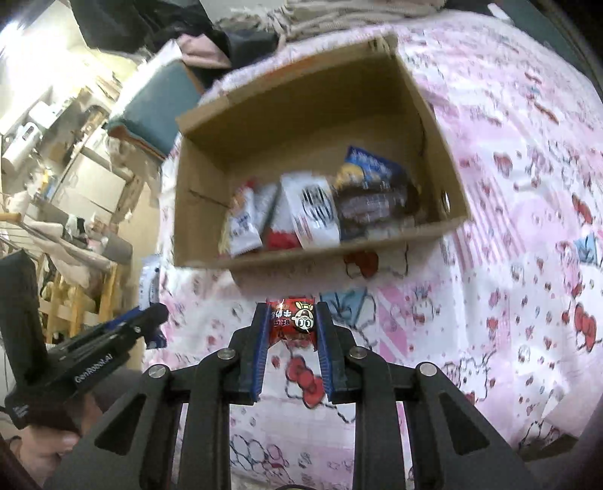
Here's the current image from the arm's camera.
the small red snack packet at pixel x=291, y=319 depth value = 0.112 m
